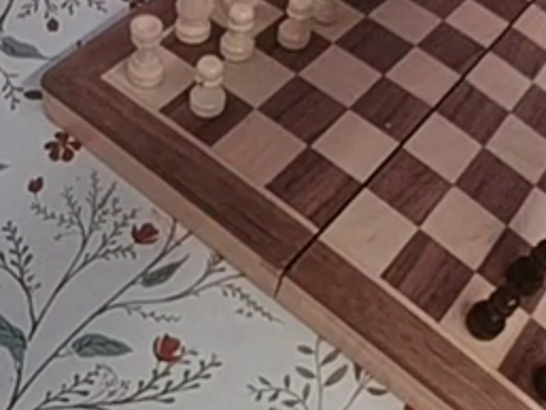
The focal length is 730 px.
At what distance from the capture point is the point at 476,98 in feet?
1.129

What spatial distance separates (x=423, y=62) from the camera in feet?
1.154

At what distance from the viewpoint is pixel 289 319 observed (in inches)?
11.54

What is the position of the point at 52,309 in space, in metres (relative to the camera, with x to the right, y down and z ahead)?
(-0.089, 0.041, 0.280)

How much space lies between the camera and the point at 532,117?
1.129 ft

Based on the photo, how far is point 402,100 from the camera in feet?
1.099

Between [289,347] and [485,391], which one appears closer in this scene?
[485,391]

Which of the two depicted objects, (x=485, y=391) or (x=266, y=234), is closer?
(x=485, y=391)

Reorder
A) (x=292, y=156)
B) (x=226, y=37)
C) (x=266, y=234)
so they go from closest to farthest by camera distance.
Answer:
(x=266, y=234)
(x=292, y=156)
(x=226, y=37)

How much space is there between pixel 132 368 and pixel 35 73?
16.3cm

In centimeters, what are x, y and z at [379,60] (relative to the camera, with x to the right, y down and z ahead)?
(5.2, -7.0, 34.7)

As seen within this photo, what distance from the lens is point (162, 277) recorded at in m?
0.295

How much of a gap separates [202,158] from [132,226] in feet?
0.140

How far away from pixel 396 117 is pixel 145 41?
4.59 inches

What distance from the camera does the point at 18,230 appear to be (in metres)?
0.297

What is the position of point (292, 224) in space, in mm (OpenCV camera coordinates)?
(8, 8, 288)

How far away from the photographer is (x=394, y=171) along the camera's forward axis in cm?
31.1

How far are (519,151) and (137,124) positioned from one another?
176 mm

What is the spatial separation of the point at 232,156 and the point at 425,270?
0.302 feet

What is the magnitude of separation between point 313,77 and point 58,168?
0.124m

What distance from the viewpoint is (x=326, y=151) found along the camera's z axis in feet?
1.020

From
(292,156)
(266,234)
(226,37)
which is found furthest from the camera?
(226,37)
